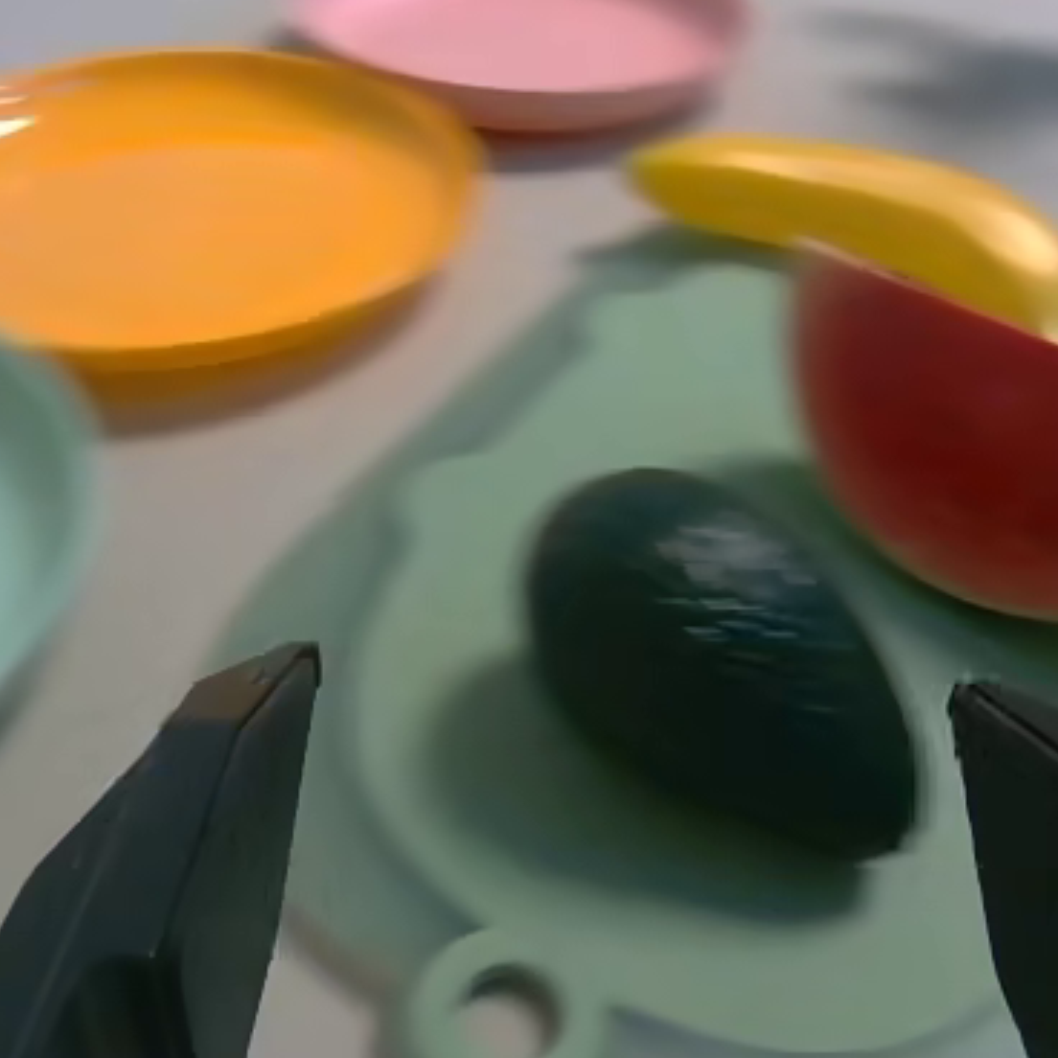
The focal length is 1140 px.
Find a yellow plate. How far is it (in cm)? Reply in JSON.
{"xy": [185, 205], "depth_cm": 38.8}
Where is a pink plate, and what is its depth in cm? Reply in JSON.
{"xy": [524, 35], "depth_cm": 49.7}
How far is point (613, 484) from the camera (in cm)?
21.3
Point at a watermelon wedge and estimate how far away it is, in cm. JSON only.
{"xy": [1042, 481], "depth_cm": 23.3}
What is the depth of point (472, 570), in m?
0.277
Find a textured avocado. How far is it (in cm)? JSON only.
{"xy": [697, 645], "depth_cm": 19.1}
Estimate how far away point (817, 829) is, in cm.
19.7
